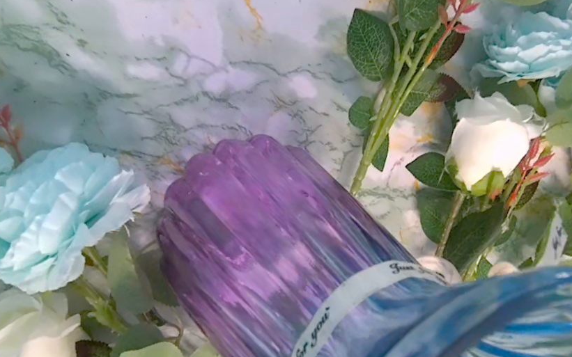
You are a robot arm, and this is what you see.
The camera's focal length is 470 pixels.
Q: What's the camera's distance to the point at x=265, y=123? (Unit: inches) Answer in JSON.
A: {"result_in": 11.5}
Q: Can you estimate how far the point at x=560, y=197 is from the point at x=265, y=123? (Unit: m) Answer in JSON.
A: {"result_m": 0.259}
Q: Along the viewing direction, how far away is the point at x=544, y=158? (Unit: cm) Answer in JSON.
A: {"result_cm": 31.2}
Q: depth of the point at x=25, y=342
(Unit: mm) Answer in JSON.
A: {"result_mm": 217}
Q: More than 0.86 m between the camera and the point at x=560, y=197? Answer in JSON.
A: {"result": false}
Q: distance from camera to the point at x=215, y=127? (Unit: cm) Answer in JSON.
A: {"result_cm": 28.0}
